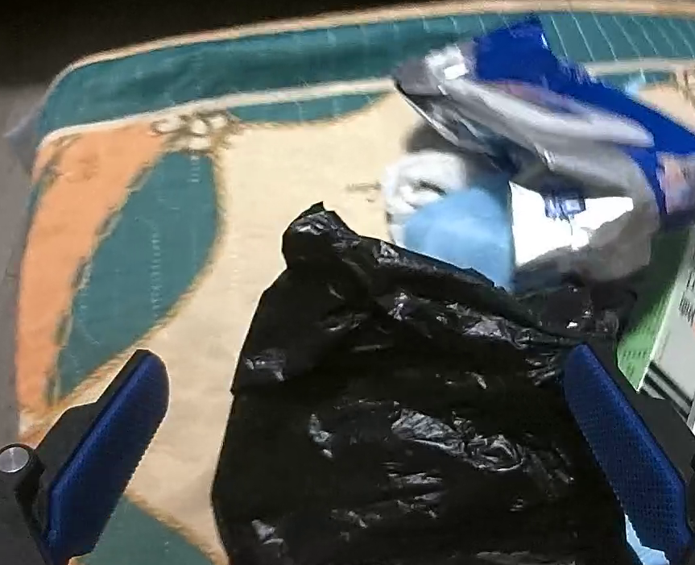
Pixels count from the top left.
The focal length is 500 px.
depth reading for pixel (463, 421)	115mm.
closer one (the rug seen at (110, 230), the crumpled black plastic bag seen at (415, 439))	The crumpled black plastic bag.
further back: the light blue wad seen at (457, 236) or pixel (295, 374)	The light blue wad seen at (457, 236).
the blue-and-silver wrapper seen at (577, 116) depth value	152mm.
farthest of pixel (461, 309) and pixel (155, 159)	Pixel (155, 159).
measured depth of pixel (321, 356)	122mm.
